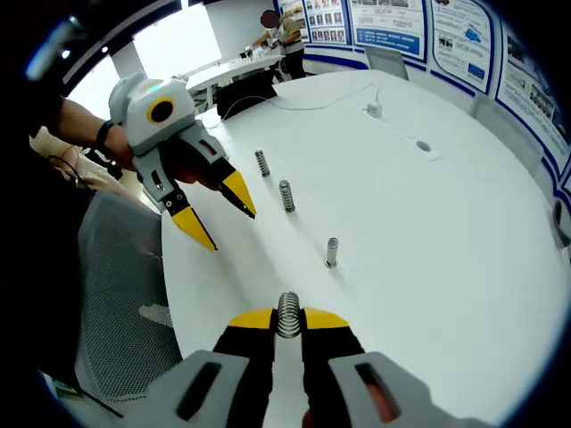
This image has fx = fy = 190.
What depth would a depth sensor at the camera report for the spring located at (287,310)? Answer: 11.2 cm.
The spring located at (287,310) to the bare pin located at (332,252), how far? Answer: 9.7 cm.
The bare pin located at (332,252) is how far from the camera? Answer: 19.3 cm.
